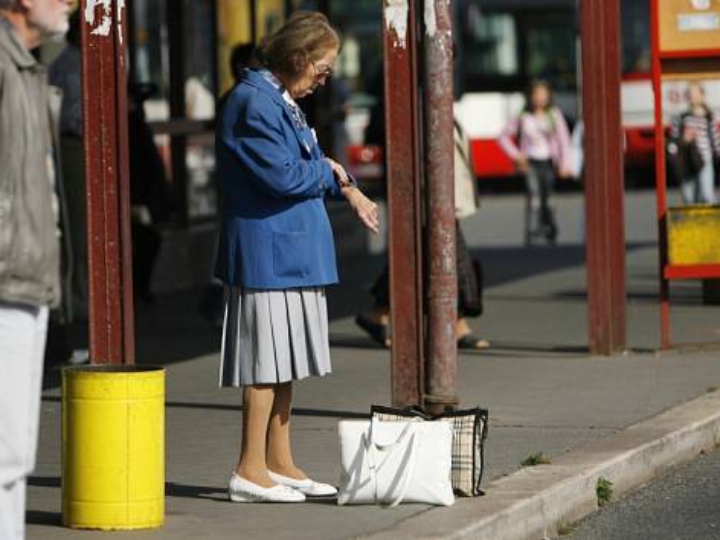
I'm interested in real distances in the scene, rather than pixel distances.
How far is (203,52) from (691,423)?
1864cm

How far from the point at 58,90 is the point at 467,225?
28.8 m

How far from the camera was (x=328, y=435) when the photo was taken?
64.6ft

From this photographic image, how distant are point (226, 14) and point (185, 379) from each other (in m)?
15.3

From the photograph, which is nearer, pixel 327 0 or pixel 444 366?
pixel 444 366

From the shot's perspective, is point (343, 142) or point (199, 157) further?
point (343, 142)

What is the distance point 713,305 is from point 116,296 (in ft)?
41.1

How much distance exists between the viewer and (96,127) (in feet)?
62.6

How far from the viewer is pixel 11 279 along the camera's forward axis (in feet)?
39.3

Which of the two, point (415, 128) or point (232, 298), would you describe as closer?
point (232, 298)

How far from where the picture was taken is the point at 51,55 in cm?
3348

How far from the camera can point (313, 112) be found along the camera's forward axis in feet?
125

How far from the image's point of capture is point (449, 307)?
64.1 ft

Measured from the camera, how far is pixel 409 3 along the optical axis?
20329mm

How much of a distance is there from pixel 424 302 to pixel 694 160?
20634 mm

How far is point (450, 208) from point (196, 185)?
57.3 feet

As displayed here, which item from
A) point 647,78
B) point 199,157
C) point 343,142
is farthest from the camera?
point 647,78

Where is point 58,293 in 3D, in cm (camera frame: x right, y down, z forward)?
(-83, 6, 1230)

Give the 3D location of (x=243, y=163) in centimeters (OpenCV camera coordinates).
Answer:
(-42, -38, 1606)

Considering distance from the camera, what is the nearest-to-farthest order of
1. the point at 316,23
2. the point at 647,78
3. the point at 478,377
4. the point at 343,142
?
the point at 316,23
the point at 478,377
the point at 343,142
the point at 647,78

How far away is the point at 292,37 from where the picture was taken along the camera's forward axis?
52.7 feet

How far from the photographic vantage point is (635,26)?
7248cm

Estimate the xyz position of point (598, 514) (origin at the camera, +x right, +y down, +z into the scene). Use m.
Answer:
(0.90, 0.93, 17.01)
